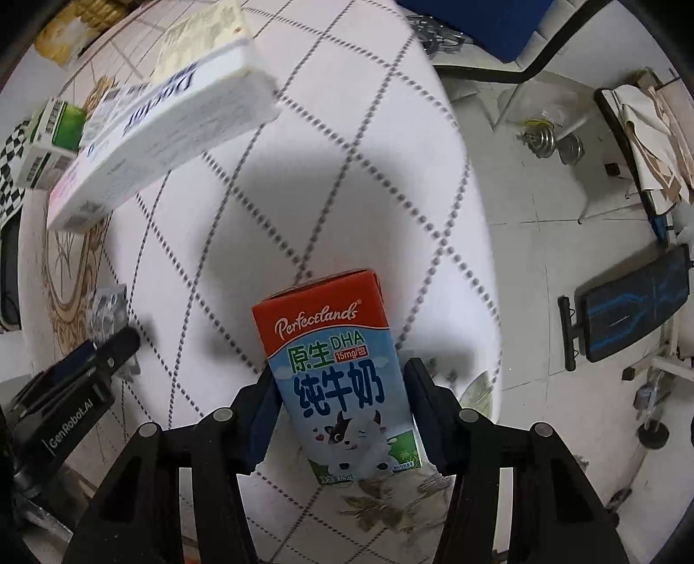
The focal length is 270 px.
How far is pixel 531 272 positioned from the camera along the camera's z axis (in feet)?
2.541

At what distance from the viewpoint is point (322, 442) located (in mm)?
98

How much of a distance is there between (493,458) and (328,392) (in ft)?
0.204

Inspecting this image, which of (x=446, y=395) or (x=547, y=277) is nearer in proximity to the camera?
(x=446, y=395)

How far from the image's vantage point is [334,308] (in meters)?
0.091

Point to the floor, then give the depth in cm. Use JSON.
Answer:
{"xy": [542, 208], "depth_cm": 74.8}

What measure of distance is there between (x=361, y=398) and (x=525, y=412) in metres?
1.072

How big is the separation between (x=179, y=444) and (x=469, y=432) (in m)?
0.084

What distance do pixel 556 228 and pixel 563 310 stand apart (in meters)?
0.307

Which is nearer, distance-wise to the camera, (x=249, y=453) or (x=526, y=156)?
(x=249, y=453)

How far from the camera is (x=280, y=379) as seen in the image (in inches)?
3.75

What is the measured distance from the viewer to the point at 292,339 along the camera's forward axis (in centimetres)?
9.3

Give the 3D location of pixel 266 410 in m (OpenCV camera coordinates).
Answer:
(-0.027, 0.041, 0.085)

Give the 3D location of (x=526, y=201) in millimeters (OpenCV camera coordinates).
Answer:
(658, -334, 756)

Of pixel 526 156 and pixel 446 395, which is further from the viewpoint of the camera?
pixel 526 156

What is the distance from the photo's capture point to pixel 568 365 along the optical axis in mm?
741

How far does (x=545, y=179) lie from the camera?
2.392ft

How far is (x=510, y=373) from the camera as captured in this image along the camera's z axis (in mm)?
782
